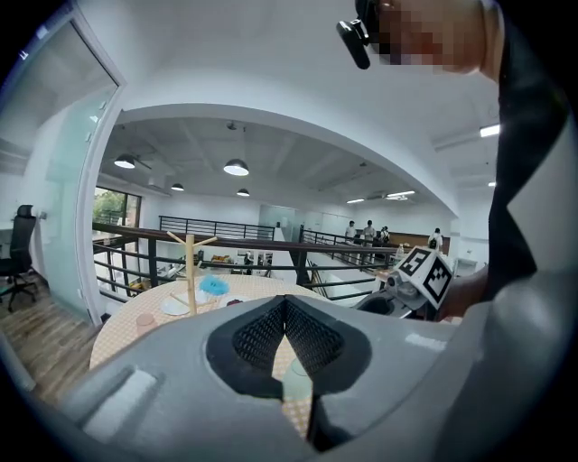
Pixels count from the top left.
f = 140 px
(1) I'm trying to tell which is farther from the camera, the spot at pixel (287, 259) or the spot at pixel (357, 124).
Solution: the spot at pixel (287, 259)
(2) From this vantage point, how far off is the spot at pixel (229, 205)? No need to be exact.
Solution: 6.2 meters
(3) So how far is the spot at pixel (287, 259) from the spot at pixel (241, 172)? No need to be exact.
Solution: 3.3 meters
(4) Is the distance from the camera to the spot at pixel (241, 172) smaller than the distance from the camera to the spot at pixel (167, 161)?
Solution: yes
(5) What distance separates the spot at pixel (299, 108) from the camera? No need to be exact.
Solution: 1.1 meters
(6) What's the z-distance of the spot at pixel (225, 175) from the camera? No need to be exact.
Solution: 5.7 meters
